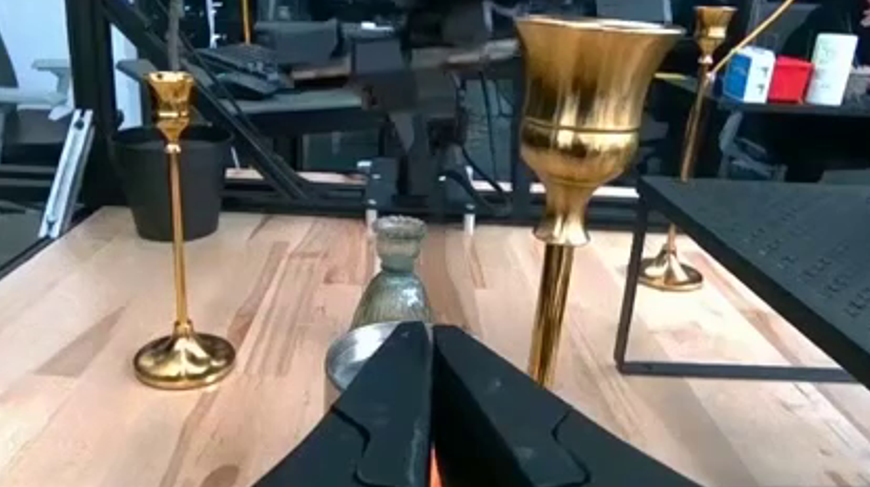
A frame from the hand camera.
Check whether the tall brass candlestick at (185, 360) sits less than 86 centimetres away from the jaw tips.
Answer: Yes
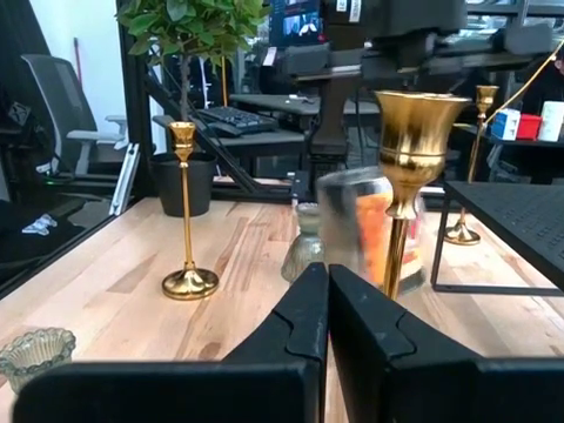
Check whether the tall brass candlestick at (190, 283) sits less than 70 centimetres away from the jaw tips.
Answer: Yes
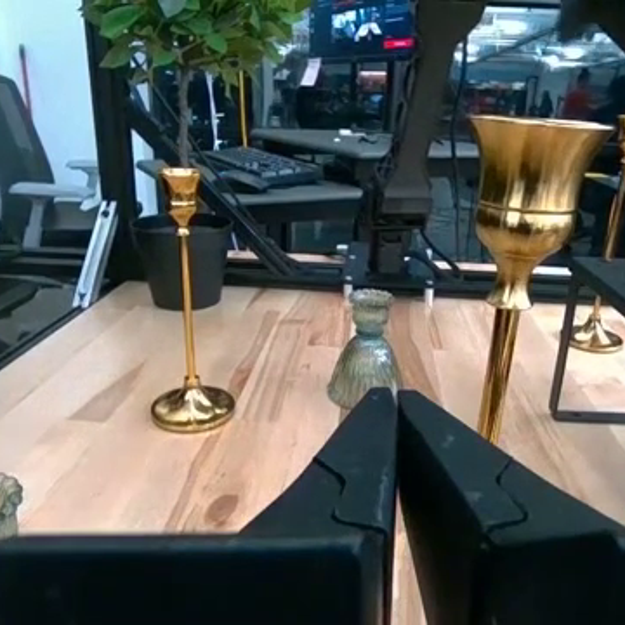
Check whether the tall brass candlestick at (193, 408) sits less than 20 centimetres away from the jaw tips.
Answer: No
